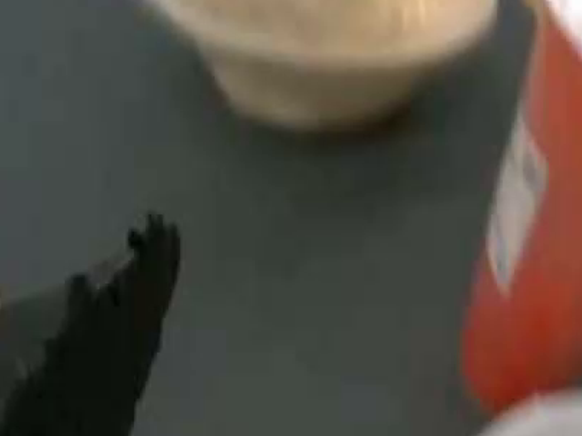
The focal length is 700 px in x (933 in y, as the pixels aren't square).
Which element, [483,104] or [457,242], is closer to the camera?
[457,242]

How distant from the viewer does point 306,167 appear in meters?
0.424

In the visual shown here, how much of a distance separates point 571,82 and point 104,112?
28.5 centimetres

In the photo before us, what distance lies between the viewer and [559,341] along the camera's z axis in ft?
1.000

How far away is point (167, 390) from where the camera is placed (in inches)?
13.43

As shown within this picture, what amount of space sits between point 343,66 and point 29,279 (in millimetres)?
174

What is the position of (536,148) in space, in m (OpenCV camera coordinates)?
(0.093, -0.020, 0.254)

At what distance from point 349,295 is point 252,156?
9.2cm

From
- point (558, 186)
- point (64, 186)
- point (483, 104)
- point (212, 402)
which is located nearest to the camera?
point (558, 186)

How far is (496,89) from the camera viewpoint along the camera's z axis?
0.482m

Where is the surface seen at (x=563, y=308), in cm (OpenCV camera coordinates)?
(11.8, 2.9, 28.9)

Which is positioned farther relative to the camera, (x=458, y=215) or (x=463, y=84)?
(x=463, y=84)

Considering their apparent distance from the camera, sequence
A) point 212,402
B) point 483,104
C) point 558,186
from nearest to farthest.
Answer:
1. point 558,186
2. point 212,402
3. point 483,104

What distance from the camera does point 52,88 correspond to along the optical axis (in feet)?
1.435

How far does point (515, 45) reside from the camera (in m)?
0.511

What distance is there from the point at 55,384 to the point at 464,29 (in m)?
0.351

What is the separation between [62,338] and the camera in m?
0.096

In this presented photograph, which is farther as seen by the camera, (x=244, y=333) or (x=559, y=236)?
(x=244, y=333)

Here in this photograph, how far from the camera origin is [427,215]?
0.413 meters

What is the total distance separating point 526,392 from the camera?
33.2 cm

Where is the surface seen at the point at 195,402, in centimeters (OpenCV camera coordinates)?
(-4.3, 6.5, 33.8)

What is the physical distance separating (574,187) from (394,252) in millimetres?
158

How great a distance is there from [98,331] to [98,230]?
292 mm
